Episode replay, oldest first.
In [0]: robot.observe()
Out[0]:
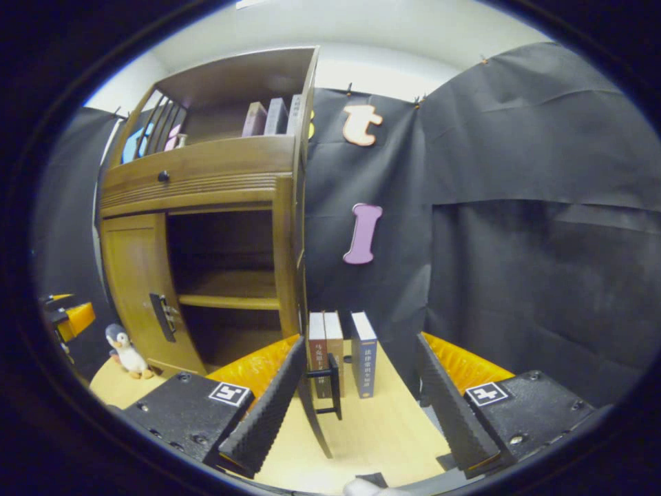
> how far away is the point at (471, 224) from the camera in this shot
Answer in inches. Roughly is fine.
Roughly 28 inches.
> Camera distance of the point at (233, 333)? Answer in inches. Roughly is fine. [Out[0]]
Roughly 30 inches.
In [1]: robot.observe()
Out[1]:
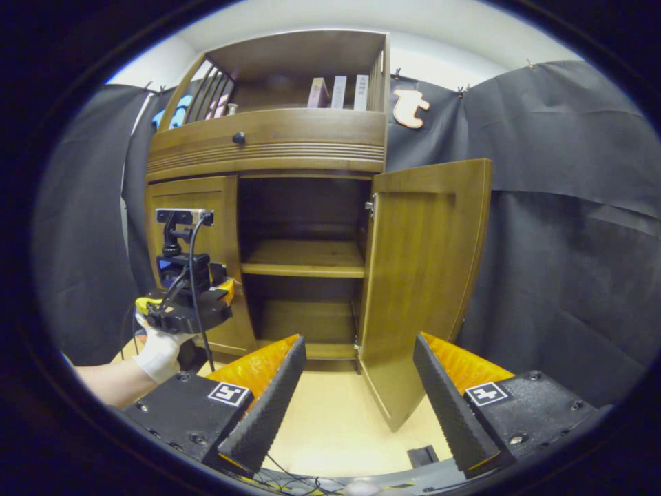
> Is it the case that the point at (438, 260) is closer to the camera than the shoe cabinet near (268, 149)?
Yes.
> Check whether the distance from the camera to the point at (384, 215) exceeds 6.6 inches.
Yes.
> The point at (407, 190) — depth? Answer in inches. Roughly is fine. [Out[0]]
Roughly 41 inches.
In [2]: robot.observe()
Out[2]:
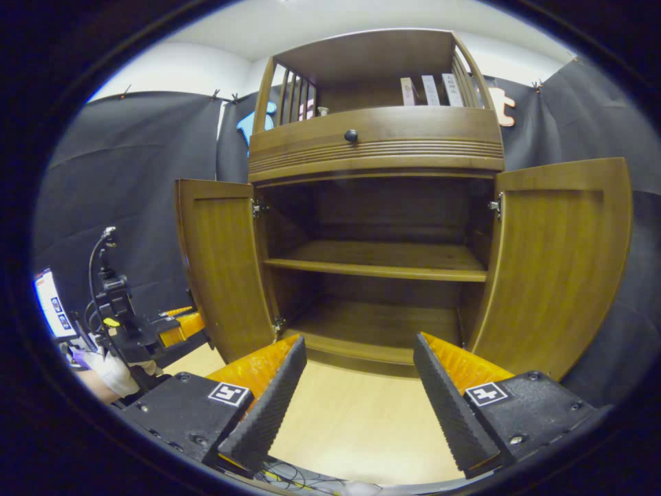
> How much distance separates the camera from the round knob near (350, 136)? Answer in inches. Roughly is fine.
Roughly 15 inches.
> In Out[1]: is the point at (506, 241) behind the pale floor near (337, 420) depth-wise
Yes.
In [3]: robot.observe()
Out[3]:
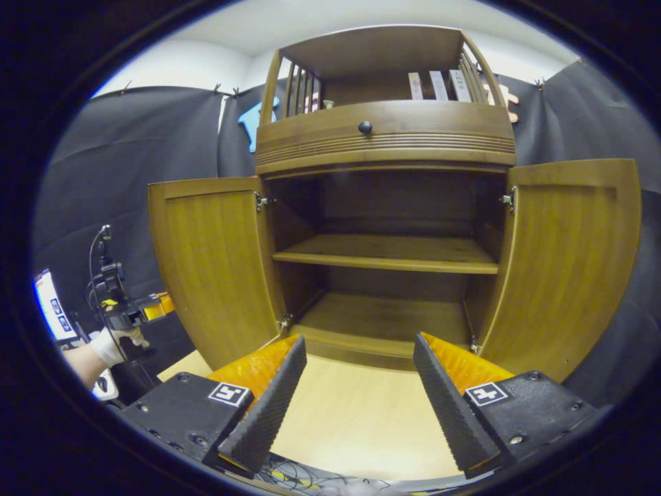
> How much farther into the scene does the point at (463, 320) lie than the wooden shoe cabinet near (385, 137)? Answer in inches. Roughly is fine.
Roughly 10 inches.
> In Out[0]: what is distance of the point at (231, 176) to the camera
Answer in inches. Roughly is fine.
Roughly 15 inches.
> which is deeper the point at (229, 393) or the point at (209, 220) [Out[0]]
The point at (209, 220).
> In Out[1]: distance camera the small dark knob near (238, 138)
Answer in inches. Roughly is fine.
Roughly 14 inches.
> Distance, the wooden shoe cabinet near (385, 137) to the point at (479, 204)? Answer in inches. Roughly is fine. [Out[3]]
Roughly 16 inches.
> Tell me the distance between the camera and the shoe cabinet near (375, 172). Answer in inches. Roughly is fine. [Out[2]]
Roughly 16 inches.
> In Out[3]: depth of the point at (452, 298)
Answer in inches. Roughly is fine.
Roughly 30 inches.
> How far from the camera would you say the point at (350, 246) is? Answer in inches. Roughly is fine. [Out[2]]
Roughly 29 inches.
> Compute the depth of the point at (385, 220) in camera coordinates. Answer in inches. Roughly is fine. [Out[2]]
Roughly 32 inches.
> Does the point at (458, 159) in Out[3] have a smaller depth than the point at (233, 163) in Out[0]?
Yes.
